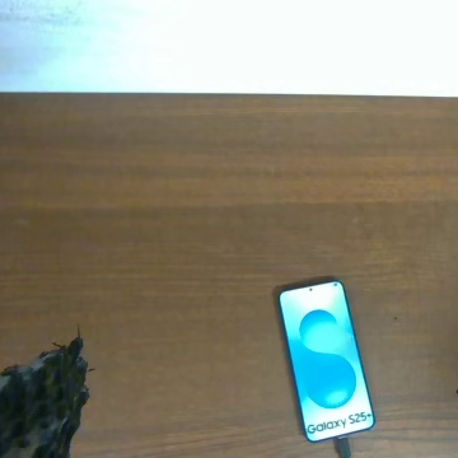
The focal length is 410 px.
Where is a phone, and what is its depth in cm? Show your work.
Pixel: (314, 309)
Endpoints: (291, 366), (360, 352)
Apparent size = sqrt((360 - 291)**2 + (366 - 352)**2) = 70 px
Real size ~ 7.6 cm
Distance from the camera = focal length * real size / apparent size = 410 * 7.6 / 70 = 44.5 cm
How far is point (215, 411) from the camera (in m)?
0.428
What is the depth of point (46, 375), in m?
0.085
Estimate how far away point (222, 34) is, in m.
0.427
